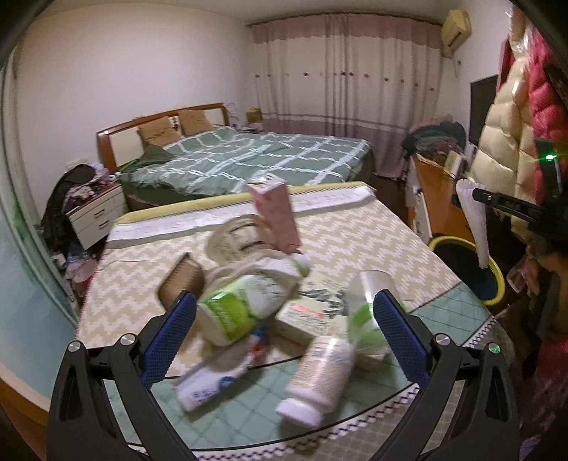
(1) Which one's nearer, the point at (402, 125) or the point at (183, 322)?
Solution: The point at (183, 322).
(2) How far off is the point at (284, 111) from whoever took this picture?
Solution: 306.1 centimeters.
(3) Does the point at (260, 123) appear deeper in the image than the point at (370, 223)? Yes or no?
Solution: Yes.
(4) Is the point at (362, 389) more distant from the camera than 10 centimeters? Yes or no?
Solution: Yes.
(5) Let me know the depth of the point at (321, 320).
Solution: 21.0 centimeters.
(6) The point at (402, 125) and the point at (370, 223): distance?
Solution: 281.6 centimeters.
